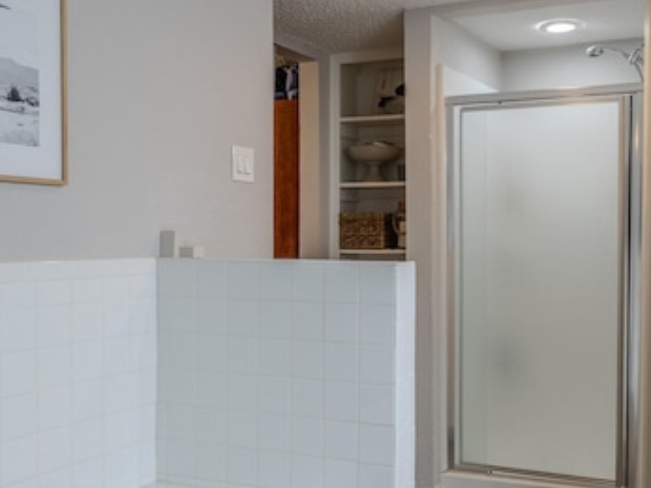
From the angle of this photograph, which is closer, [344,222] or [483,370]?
[483,370]

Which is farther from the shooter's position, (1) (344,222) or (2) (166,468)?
(1) (344,222)

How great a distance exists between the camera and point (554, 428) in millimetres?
3328

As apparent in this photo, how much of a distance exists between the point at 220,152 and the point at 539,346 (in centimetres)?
159

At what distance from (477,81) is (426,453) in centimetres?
187

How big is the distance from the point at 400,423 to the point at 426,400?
4.61 ft

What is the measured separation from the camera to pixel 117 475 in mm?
2384

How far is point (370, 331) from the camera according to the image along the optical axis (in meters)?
2.18

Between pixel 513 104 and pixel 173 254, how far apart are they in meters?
1.68

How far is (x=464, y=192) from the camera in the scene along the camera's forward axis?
3.54 meters

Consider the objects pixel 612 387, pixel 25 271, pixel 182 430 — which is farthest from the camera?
pixel 612 387

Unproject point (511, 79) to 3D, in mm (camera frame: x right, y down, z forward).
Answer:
(1043, -924, 4368)

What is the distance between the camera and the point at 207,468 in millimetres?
2449

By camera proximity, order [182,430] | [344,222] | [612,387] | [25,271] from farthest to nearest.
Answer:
1. [344,222]
2. [612,387]
3. [182,430]
4. [25,271]

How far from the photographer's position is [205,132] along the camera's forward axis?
2.75m

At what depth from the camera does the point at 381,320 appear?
2159 millimetres

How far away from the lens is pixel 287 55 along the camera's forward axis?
4320 millimetres

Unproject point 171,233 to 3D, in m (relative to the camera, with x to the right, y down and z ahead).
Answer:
(-0.48, -0.03, 2.56)

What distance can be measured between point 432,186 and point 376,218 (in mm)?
608

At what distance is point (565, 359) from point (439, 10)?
64.5 inches

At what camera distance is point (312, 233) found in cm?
432

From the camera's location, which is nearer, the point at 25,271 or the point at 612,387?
the point at 25,271

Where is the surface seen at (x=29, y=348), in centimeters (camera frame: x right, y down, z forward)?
(-75, 27, 212)
